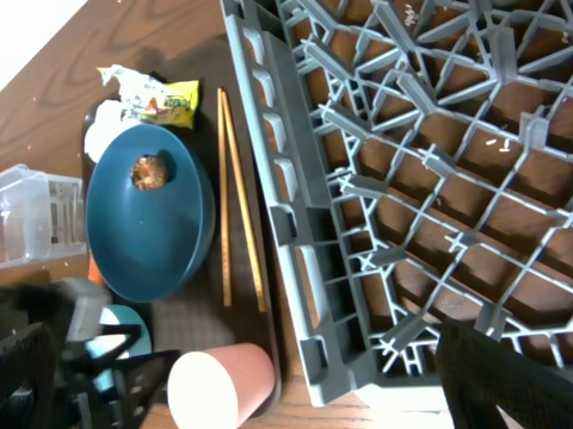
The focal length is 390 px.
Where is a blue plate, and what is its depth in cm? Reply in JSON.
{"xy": [151, 227], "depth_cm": 49.0}
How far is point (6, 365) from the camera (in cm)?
8.2
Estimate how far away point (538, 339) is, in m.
0.255
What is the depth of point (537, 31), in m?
0.260
